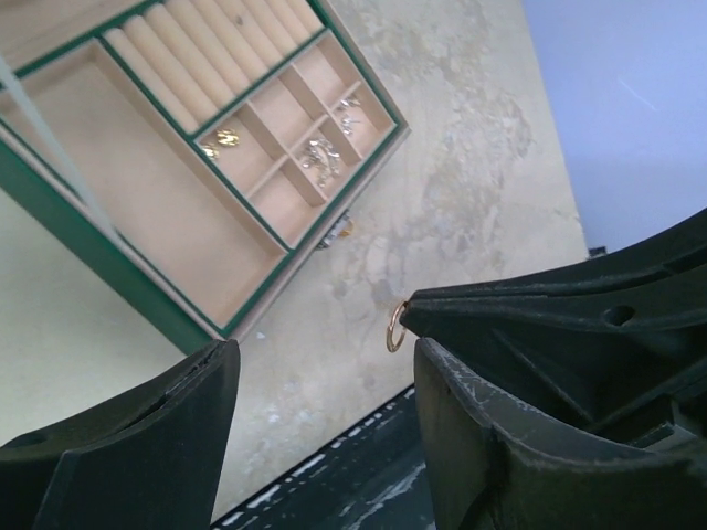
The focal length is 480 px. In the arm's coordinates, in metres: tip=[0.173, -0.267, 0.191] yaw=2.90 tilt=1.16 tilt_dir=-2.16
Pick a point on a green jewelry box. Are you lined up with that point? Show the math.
Green jewelry box: pixel (213, 104)
Where the gripper would land if lowered vertically: (148, 358)
Gap right in the picture ≈ 0.005 m
Gap up in the picture ≈ 0.142 m
Picture right, in the arm's axes = (cos(yaw), sin(yaw)) = (cos(2.90), sin(2.90)) = (-0.971, 0.239)
Picture up, in the arm's axes = (-sin(yaw), cos(yaw)) = (-0.239, -0.971)
Move = gap right × picture right + gap up × picture up = 0.005 × (-0.971, 0.239) + 0.142 × (-0.239, -0.971) = (-0.039, -0.137) m
New position = tip + move = (0.173, -0.267) + (-0.039, -0.137) = (0.134, -0.404) m
Length of the move = √((-0.039)² + (-0.137)²) = 0.142 m
Lined up (within 0.02 m)? 0.142 ≥ 0.02, so no
